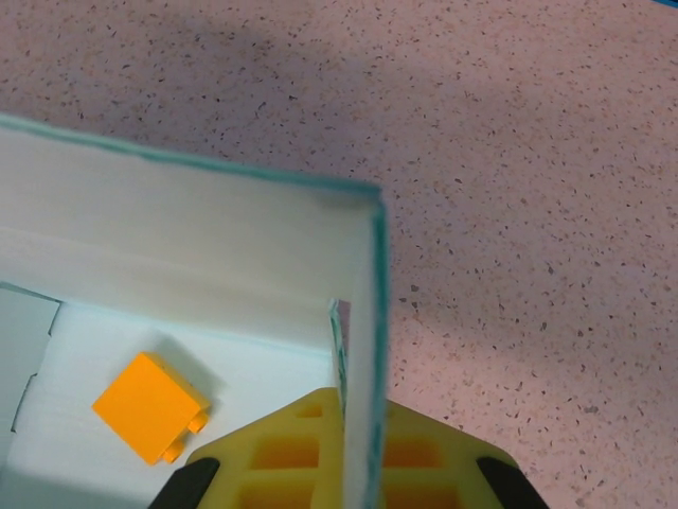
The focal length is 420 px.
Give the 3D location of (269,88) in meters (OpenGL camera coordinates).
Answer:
(-0.043, 0.103, -0.250)

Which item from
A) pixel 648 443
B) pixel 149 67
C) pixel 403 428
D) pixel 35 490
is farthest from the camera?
pixel 149 67

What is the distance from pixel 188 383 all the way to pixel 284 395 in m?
0.05

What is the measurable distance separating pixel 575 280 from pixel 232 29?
255 millimetres

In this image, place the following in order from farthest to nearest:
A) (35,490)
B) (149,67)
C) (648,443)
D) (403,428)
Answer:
(149,67) → (648,443) → (35,490) → (403,428)

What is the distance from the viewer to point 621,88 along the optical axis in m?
0.27

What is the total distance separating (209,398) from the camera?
7.68 inches

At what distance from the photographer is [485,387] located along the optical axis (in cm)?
21.1

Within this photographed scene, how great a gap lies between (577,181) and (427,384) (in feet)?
0.50

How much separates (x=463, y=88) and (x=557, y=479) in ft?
0.73

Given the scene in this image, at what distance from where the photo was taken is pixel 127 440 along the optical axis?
177 mm

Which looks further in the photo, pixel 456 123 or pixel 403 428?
pixel 456 123

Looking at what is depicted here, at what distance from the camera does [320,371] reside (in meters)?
0.20

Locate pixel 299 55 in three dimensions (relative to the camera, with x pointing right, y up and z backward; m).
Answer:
(-0.026, 0.127, -0.258)

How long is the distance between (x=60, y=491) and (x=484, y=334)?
21.2 centimetres

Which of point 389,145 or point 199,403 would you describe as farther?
point 389,145

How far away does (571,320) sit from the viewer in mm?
223

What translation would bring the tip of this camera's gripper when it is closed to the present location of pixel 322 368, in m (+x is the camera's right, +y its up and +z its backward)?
(-0.010, -0.018, -0.108)

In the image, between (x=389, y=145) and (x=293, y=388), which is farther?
(x=389, y=145)

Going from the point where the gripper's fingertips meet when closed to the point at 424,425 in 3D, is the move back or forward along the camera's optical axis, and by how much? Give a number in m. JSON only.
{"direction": "back", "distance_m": 0.020}

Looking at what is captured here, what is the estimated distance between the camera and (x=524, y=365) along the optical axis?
0.704 ft

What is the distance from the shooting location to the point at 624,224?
9.45 inches

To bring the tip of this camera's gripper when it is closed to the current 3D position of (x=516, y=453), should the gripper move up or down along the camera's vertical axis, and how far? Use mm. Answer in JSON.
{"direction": "down", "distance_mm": 61}

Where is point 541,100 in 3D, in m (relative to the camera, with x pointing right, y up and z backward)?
(0.127, 0.100, -0.260)

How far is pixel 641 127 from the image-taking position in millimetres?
259

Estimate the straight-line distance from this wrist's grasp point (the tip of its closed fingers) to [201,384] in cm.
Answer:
12.6

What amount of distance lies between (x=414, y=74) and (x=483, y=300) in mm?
146
